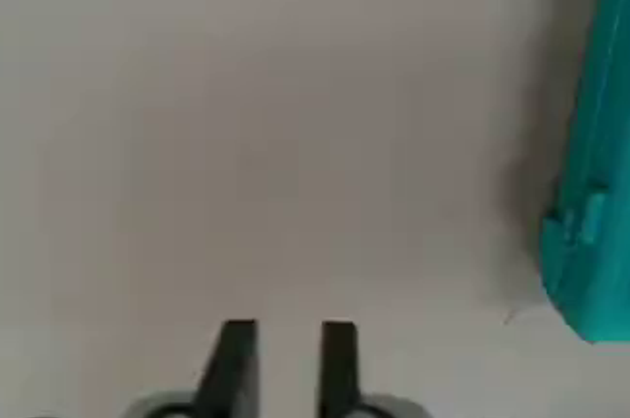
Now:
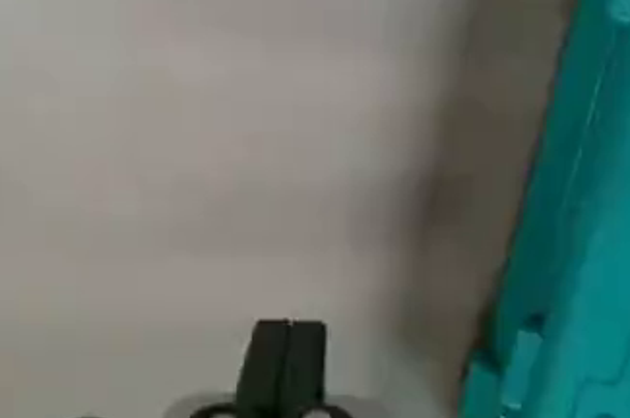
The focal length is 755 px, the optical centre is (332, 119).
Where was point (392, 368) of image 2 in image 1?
[491, 225]
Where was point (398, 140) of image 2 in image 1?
[486, 78]
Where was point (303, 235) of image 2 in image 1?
[429, 140]
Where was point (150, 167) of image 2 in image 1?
[337, 103]
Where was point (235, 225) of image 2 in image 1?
[388, 136]
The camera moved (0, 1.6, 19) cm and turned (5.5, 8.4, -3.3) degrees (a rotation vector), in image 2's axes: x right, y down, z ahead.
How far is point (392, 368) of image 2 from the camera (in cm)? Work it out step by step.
In image 1: (491, 225)
Lens distortion: small
Corrected for the turn = (491, 225) rotated by (-5.5, -8.4, 3.3) degrees = (372, 303)
Shift in y = 303 - 368 = -65 px
Pixels from centre = 303 - 119 = 184 px
Depth = (focal length · move down - pixels from centre · move ahead) / shift = (755 · 1.6 - 184 · 19) / (-65) = (1208 - 3496) / (-65) = -2288 / (-65) = 35.2 cm
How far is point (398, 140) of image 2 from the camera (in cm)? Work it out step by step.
In image 1: (486, 78)
Lens distortion: small
Corrected for the turn = (486, 78) rotated by (-5.5, -8.4, 3.3) degrees = (373, 156)
Shift in x = 373 - 398 = -25 px
Pixels from centre = 373 - 332 = 41 px
Depth = (focal length · move right - pixels from centre · move ahead) / shift = (755 · 0 - 41 · 19) / (-25) = (0 - 779) / (-25) = -779 / (-25) = 31.2 cm
